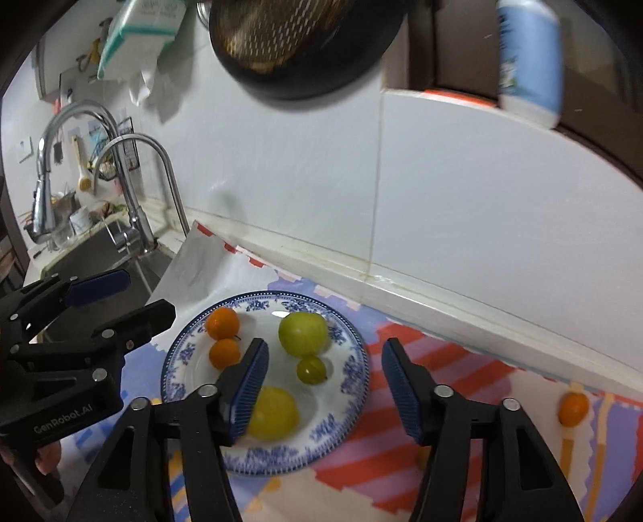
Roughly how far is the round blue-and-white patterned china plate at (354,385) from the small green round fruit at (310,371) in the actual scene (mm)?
44
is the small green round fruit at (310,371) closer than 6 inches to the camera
No
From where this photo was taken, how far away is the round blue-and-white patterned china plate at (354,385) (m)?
0.215
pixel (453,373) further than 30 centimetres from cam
No
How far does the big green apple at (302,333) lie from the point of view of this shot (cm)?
22.8
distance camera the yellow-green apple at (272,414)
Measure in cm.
16.4
